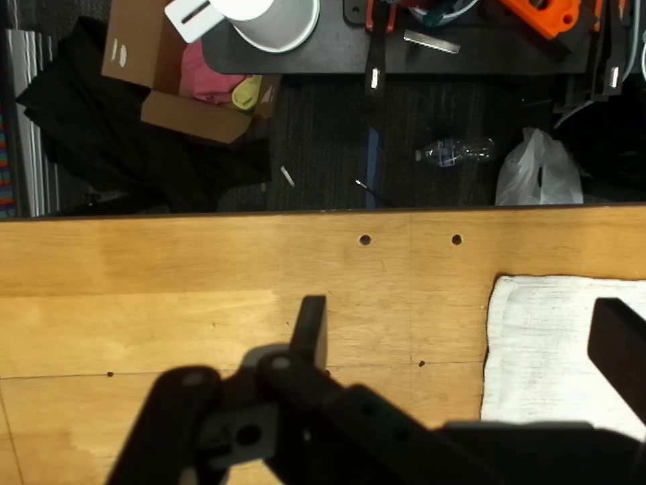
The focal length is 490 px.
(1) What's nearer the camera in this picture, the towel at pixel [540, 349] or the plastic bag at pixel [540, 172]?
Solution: the towel
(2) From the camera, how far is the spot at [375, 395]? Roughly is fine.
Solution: 4 inches
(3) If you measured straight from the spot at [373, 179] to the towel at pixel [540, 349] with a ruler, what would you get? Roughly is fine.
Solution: 40 inches
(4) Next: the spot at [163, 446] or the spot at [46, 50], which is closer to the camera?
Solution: the spot at [163, 446]
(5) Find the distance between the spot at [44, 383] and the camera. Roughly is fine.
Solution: 20 inches
